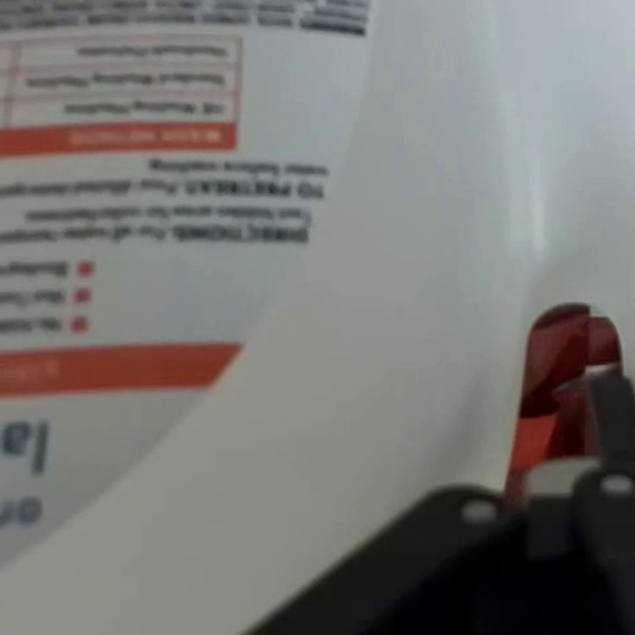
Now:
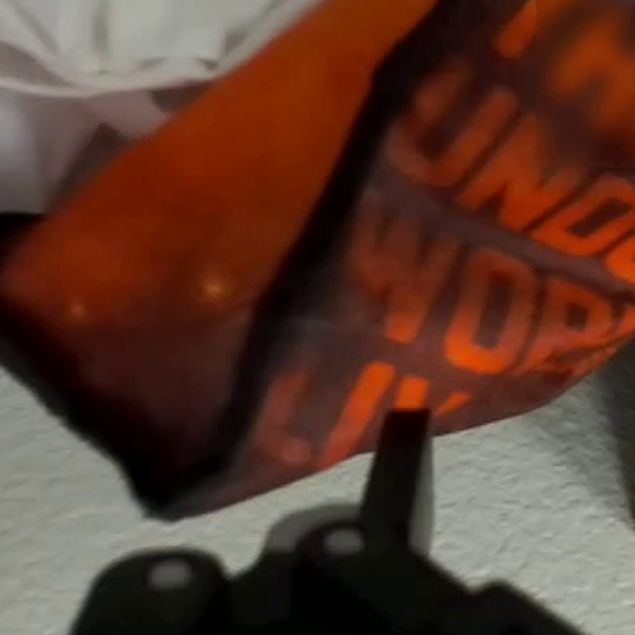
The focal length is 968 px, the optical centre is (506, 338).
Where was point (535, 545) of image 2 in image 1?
out of view
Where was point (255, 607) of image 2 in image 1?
on the gripper
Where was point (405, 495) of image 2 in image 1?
on the gripper
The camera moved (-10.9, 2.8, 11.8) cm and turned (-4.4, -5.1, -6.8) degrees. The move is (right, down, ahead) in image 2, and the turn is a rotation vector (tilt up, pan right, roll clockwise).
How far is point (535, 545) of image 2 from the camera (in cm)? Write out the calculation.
Match in image 1: out of view, so can't triangulate
Depth ≈ 46.2 cm
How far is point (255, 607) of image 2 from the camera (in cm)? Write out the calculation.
Match in image 1: it moves with the camera, so can't triangulate
Depth ≈ 11.0 cm
